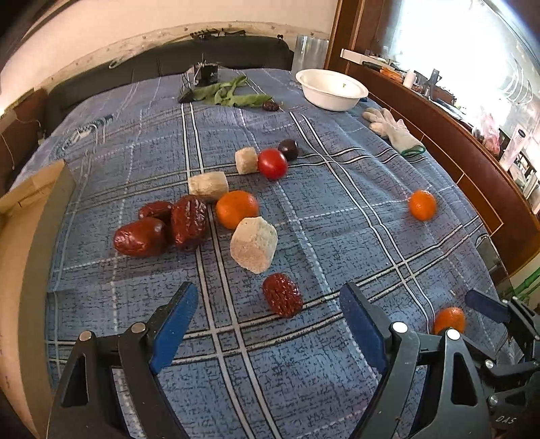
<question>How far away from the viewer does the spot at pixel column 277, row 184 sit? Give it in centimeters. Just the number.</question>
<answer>19.9</answer>
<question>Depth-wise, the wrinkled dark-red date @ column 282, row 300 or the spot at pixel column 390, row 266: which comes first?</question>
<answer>wrinkled dark-red date @ column 282, row 300</answer>
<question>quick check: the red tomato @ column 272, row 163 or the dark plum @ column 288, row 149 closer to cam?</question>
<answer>red tomato</answer>
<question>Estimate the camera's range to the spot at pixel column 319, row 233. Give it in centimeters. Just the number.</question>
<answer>16.8</answer>
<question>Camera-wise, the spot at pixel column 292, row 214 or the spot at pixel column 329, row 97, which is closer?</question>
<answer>spot at pixel column 292, row 214</answer>
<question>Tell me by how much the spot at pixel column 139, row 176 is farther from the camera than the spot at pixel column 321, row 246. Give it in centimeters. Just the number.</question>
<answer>2.6</answer>
